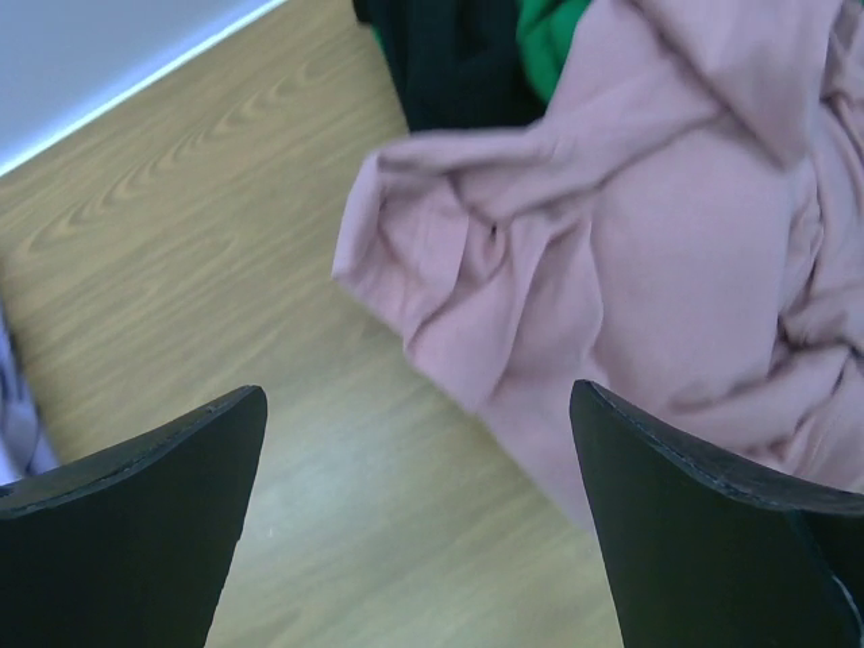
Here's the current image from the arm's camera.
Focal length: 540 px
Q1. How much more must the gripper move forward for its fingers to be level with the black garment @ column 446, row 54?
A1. 18.5 cm in the pointing direction.

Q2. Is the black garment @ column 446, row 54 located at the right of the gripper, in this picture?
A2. yes

